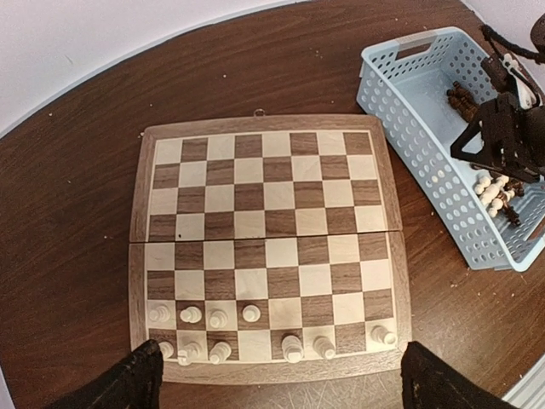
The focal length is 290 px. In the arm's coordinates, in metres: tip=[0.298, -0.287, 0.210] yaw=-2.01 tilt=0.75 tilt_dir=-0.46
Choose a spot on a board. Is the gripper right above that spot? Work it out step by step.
Board: pixel (267, 213)
Spot straight below the gripper: (280, 328)
Offset right in the image ~ -0.013 m
Offset up in the image ~ 0.112 m
Image right, in the arm's axes = (cos(yaw), sin(yaw)) = (cos(-2.01), sin(-2.01)) = (-0.425, -0.905)
Image up, in the arm's axes = (-sin(yaw), cos(yaw)) = (0.905, -0.425)
Move = offset right * image right + offset up * image up = -0.013 * (-0.425, -0.905) + 0.112 * (0.905, -0.425) = (0.107, -0.036) m
Target = tip + move = (0.298, -0.287) + (0.107, -0.036) = (0.405, -0.323) m
Length of the move = sqrt(0.107**2 + (-0.036)**2) = 0.113 m
Lined up (within 0.02 m)? 0.113 >= 0.02, so no
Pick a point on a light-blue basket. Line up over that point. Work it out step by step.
Light-blue basket: pixel (413, 123)
Spot straight below the gripper: (280, 328)
Offset right in the image ~ 0.139 m
Offset up in the image ~ 0.198 m
Image right, in the arm's axes = (cos(yaw), sin(yaw)) = (cos(-2.01), sin(-2.01)) = (-0.425, -0.905)
Image up, in the arm's axes = (-sin(yaw), cos(yaw)) = (0.905, -0.425)
Move = offset right * image right + offset up * image up = 0.139 * (-0.425, -0.905) + 0.198 * (0.905, -0.425) = (0.120, -0.210) m
Target = tip + move = (0.298, -0.287) + (0.120, -0.210) = (0.418, -0.497) m
Length of the move = sqrt(0.120**2 + (-0.210)**2) = 0.242 m
Already lined up (within 0.02 m)? 0.242 >= 0.02, so no
